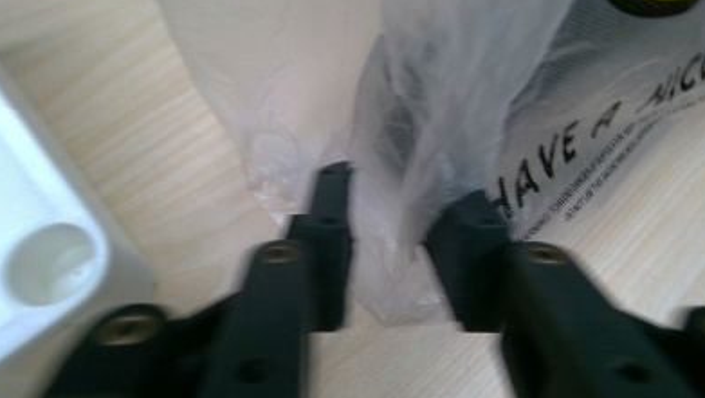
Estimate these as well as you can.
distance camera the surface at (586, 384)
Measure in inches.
2 in

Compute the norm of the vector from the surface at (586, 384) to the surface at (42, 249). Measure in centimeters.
10 cm

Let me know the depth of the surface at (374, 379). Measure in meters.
0.14 m

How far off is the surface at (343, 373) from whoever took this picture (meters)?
0.14 m

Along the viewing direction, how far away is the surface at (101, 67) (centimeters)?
19 cm

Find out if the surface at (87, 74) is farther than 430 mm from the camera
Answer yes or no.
No

